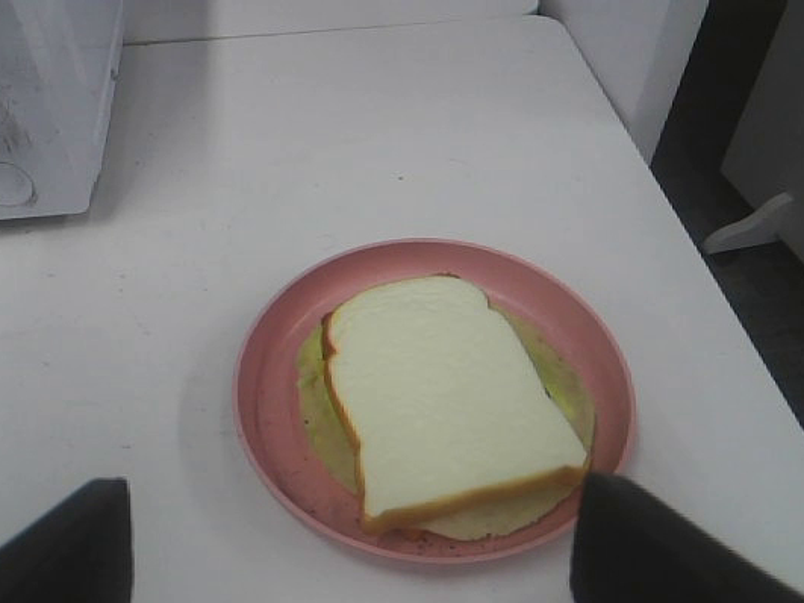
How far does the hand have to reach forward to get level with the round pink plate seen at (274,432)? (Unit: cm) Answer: 26.1 centimeters
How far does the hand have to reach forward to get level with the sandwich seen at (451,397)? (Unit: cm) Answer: 23.3 centimeters
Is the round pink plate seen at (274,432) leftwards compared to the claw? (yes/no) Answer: yes
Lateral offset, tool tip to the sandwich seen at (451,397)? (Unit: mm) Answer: right: 54 millimeters
